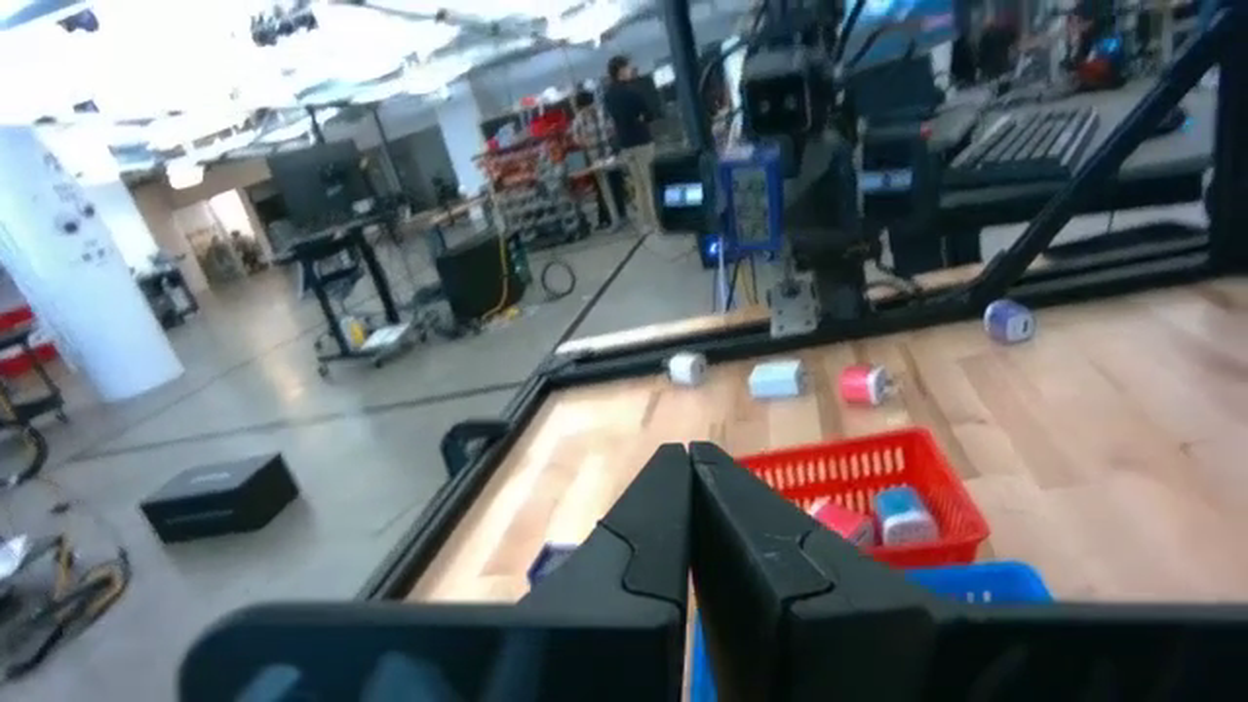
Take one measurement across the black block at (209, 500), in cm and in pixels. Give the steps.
Real size ≈ 60.2 cm
Endpoints: (146, 512), (295, 486)
Size in pixels = √((295 − 146)² + (512 − 486)²) = 151 px
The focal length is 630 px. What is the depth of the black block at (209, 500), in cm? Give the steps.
Distance from the camera = focal length × real size ÷ size in pixels = 630 × 60.2 ÷ 151 = 251.2 cm
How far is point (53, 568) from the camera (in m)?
2.56
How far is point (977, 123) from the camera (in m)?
1.07
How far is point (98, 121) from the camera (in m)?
4.74
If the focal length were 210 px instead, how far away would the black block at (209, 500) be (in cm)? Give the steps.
Distance from the camera = focal length × real size ÷ size in pixels = 210 × 60.2 ÷ 151 = 83.7 cm
